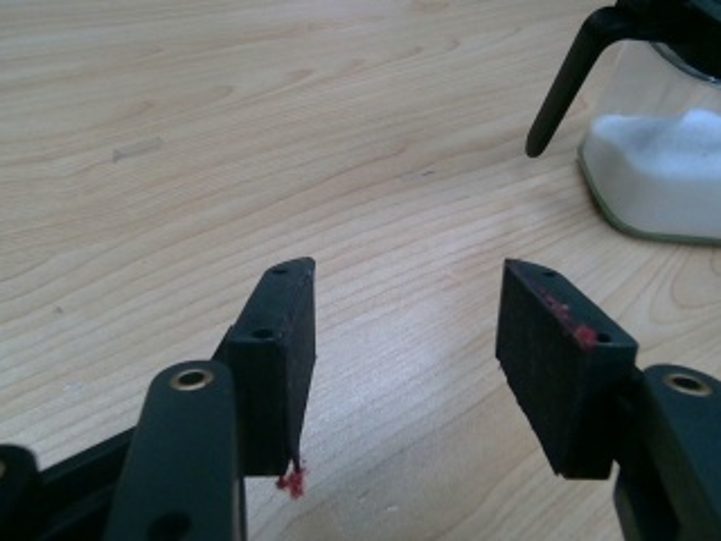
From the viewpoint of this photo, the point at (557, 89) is 19 cm away.
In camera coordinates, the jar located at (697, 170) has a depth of 18 cm.
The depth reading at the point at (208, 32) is 31 cm.
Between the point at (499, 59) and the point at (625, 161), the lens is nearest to the point at (625, 161).
